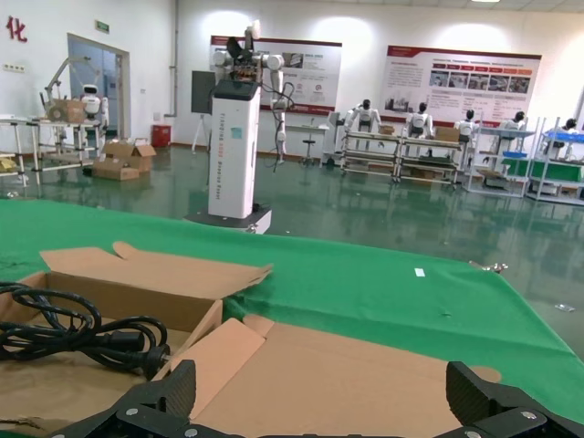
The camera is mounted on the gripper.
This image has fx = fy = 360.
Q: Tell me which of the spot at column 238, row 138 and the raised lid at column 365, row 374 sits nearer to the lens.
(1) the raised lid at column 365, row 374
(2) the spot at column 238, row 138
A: 1
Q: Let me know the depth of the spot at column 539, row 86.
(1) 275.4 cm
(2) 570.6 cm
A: 2
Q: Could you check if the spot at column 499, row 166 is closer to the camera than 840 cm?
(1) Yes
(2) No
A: 1
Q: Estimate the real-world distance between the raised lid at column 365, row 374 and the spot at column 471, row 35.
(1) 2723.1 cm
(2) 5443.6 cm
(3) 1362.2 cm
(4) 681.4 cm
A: 4
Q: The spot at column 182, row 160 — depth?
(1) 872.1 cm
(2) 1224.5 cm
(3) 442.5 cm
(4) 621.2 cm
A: 4
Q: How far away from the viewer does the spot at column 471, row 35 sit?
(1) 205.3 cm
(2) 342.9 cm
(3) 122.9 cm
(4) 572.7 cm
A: 4
